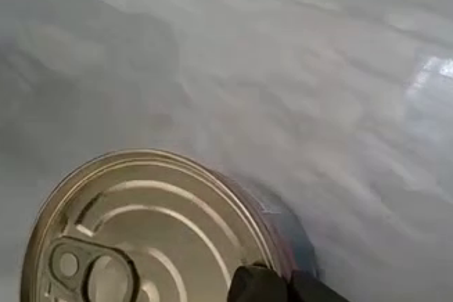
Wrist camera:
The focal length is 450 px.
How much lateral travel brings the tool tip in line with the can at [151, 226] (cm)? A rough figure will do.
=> left: 4 centimeters
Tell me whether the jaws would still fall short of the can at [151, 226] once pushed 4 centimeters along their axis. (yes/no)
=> no
